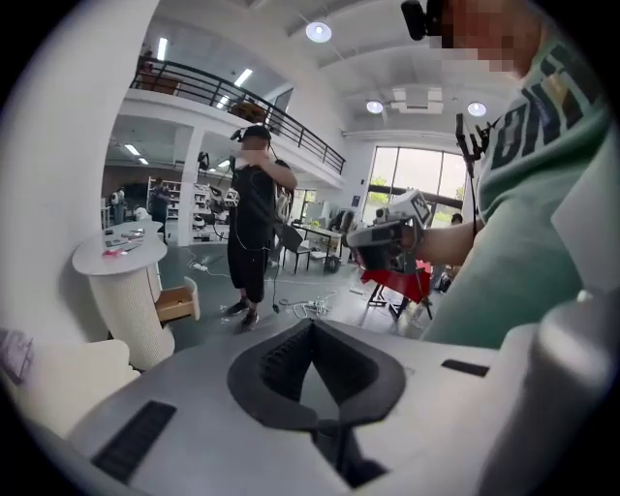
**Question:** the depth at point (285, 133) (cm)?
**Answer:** roughly 384.4 cm

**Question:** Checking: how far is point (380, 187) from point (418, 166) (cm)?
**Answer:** roughly 139.7 cm

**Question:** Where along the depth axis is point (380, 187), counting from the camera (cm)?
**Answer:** roughly 447.3 cm

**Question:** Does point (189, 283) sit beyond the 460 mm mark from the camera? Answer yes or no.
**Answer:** yes

